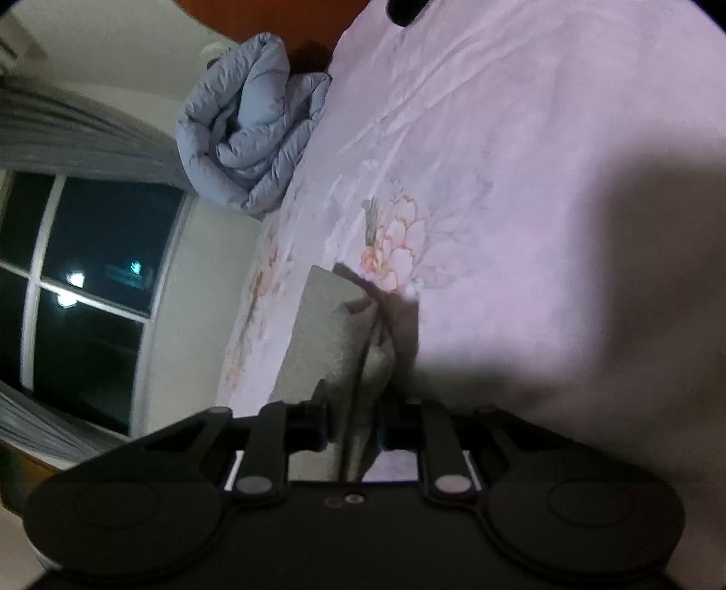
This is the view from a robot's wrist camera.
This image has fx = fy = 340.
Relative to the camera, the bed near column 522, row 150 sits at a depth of 9.9 centimeters.
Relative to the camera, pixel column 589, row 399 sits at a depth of 6.3 centimeters.
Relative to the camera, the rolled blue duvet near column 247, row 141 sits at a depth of 70.0 centimeters.
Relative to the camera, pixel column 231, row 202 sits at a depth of 72.6 centimeters.
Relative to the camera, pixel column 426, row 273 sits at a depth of 13.6 centimeters.
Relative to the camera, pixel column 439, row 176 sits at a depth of 14.6 centimeters.
